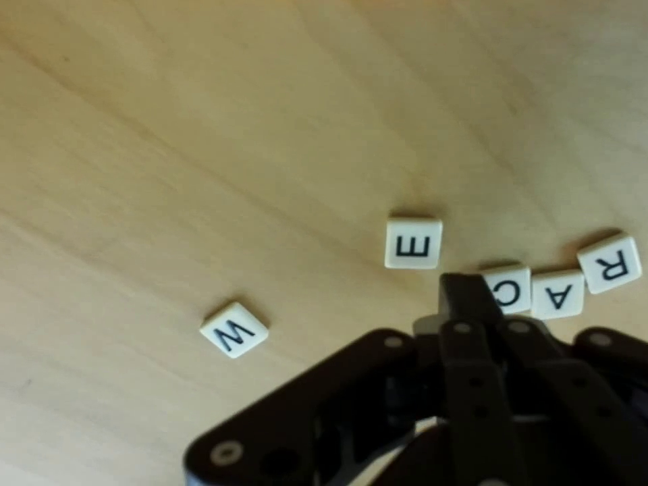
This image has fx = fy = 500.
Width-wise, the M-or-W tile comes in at 0.019 metres.
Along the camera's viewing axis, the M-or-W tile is 0.184 metres out.
